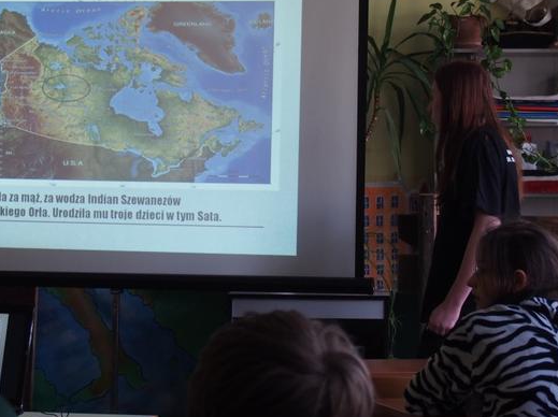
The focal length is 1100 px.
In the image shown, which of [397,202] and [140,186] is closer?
[140,186]

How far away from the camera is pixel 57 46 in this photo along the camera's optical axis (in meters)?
4.11

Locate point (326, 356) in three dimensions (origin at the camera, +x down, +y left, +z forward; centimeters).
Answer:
(15, -5, 113)

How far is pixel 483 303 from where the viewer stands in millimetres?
2642

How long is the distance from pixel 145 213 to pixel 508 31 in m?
2.02

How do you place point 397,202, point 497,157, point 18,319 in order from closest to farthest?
1. point 18,319
2. point 497,157
3. point 397,202

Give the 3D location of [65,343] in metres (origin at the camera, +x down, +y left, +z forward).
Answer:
(0.65, 1.03, 5.38)

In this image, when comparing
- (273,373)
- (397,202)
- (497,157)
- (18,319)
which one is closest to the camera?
(273,373)

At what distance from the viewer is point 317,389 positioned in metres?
1.10

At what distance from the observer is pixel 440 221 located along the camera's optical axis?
3827 millimetres

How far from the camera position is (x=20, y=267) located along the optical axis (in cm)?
411

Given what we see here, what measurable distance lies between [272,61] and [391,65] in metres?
1.40

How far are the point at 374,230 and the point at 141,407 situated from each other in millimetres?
1401

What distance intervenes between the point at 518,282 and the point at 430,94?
277 cm

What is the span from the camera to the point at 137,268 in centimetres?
405

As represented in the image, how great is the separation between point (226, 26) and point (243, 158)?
49 cm

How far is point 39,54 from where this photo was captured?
161 inches

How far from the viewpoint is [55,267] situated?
4.09 m

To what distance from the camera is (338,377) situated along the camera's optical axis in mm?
1115

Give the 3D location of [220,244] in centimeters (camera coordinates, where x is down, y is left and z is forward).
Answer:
(13, 21, 399)

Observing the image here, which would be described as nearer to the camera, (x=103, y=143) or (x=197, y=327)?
(x=103, y=143)

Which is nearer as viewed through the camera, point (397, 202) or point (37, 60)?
point (37, 60)

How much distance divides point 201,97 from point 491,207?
113cm
